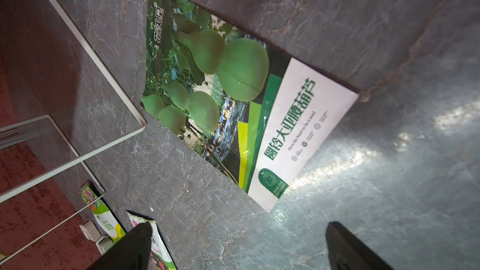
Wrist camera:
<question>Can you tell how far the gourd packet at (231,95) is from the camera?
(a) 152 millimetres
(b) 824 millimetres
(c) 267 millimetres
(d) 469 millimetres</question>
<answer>(a)</answer>
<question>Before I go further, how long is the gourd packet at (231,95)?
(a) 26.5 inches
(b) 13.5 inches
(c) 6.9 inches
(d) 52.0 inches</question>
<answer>(c)</answer>
